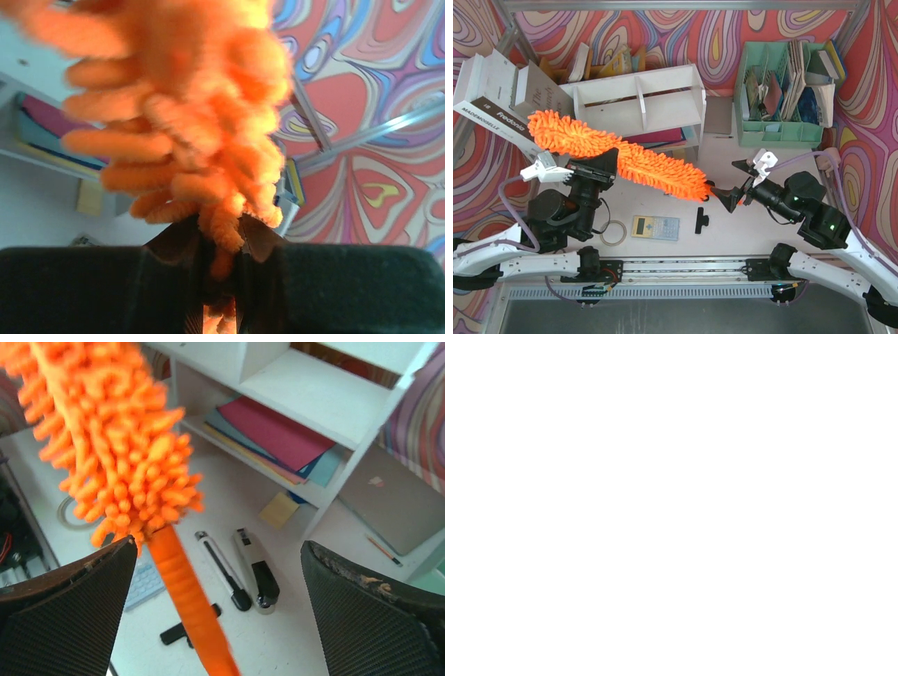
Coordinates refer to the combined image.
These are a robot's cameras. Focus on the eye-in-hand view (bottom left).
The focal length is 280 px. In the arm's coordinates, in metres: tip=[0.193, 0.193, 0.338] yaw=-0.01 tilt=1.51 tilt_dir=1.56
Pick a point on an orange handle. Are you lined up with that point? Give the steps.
Orange handle: at (184, 598)
Where the gripper would land if it went straight down: (206, 653)
Offset right in the image: about -0.021 m
Offset up in the image: about -0.005 m (measured in the arm's xy plane; from this camera angle, the point appears above the landing spot)
Image right, in the arm's axes = (cos(yaw), sin(yaw)) = (cos(-0.01), sin(-0.01)) = (1.000, -0.010)
Image up, in the arm's axes = (-sin(yaw), cos(yaw)) = (0.010, 1.000)
Move = offset right * image right + offset up * image up = -0.021 * (1.000, -0.010) + (-0.005) * (0.010, 1.000) = (-0.021, -0.005) m
New position = tip + move = (0.193, 0.193) + (-0.021, -0.005) = (0.172, 0.188) m
Distance to move = sqrt((-0.021)^2 + (-0.005)^2) = 0.022 m
Lined up (within 0.02 m)? 0.022 >= 0.02, so no
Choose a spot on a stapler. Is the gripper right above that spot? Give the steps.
Stapler: at (258, 568)
Where the gripper would land if it went straight down: (206, 653)
Offset right in the image: about 0.078 m
Offset up in the image: about 0.117 m
Image right, in the arm's axes = (cos(yaw), sin(yaw)) = (cos(-0.01), sin(-0.01)) = (1.000, -0.010)
Image up, in the arm's axes = (-sin(yaw), cos(yaw)) = (0.010, 1.000)
Move = offset right * image right + offset up * image up = 0.078 * (1.000, -0.010) + 0.117 * (0.010, 1.000) = (0.079, 0.116) m
New position = tip + move = (0.193, 0.193) + (0.079, 0.116) = (0.272, 0.309) m
Distance to move = sqrt(0.079^2 + 0.116^2) = 0.140 m
Lined up (within 0.02 m)? 0.140 >= 0.02, so no
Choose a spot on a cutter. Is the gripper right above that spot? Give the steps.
Cutter: at (223, 570)
Where the gripper would land if it went straight down: (206, 653)
Offset right in the image: about 0.024 m
Offset up in the image: about 0.129 m
Image right, in the arm's axes = (cos(yaw), sin(yaw)) = (cos(-0.01), sin(-0.01)) = (1.000, -0.010)
Image up, in the arm's axes = (-sin(yaw), cos(yaw)) = (0.010, 1.000)
Move = offset right * image right + offset up * image up = 0.024 * (1.000, -0.010) + 0.129 * (0.010, 1.000) = (0.025, 0.129) m
New position = tip + move = (0.193, 0.193) + (0.025, 0.129) = (0.218, 0.322) m
Distance to move = sqrt(0.025^2 + 0.129^2) = 0.131 m
Lined up (within 0.02 m)? 0.131 >= 0.02, so no
